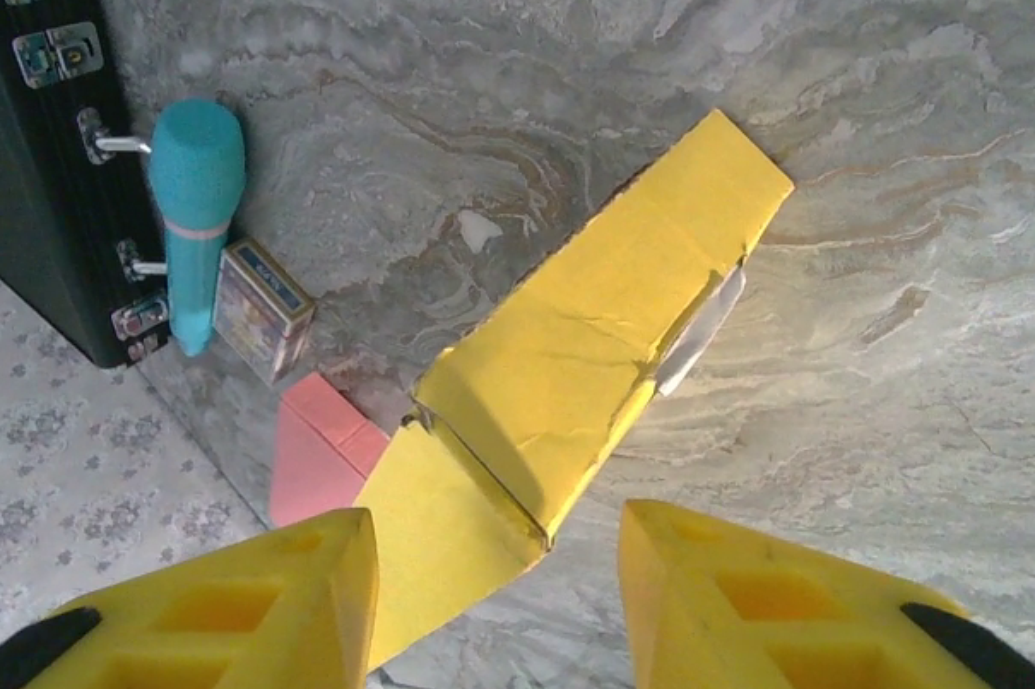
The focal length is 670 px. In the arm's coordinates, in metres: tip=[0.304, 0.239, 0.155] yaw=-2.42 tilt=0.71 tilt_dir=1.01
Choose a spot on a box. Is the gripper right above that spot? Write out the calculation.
Box: at (526, 407)
Spot straight below the gripper: (562, 466)
Offset right in the picture ≈ -0.009 m
Offset up in the picture ≈ 0.005 m
Picture right, in the arm's axes = (cos(yaw), sin(yaw)) = (cos(-2.42), sin(-2.42)) = (-0.751, -0.661)
Picture up, in the arm's axes = (-sin(yaw), cos(yaw)) = (0.661, -0.751)
Move = offset right × picture right + offset up × picture up = -0.009 × (-0.751, -0.661) + 0.005 × (0.661, -0.751) = (0.010, 0.002) m
Goal = tip + move = (0.304, 0.239) + (0.010, 0.002) = (0.314, 0.241) m
Distance to move = √(0.010² + 0.002²) = 0.010 m
Lined up (within 0.02 m)? 0.010 < 0.02, so yes
